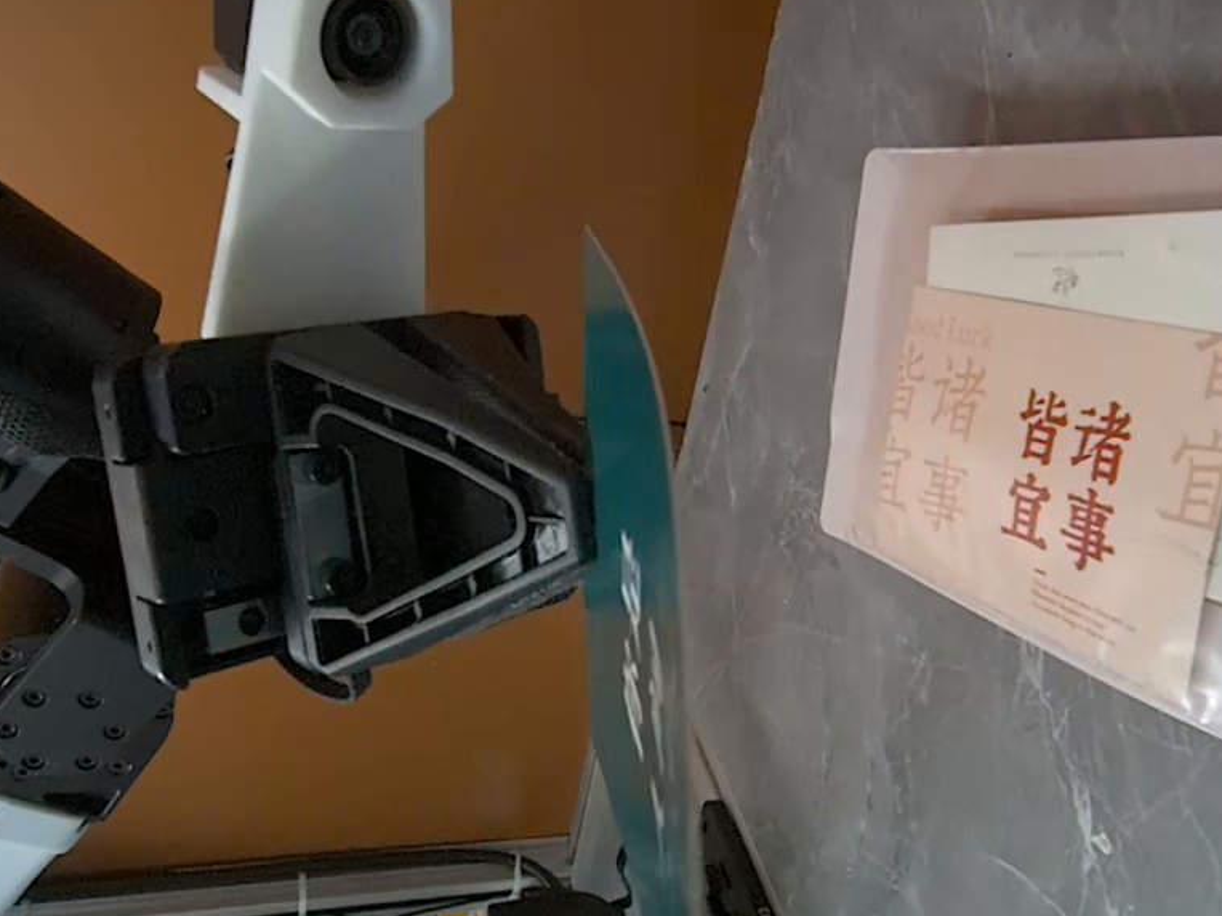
open gripper how much for the cream card at (1064, 421) (mm)? Use a full sentence.
The cream card at (1064, 421) is roughly 96 millimeters across.

Give me the depth of the cream card at (1064, 421). Use mm. Use a full sentence.
Measured from the camera, the cream card at (1064, 421) is 330 millimeters away.

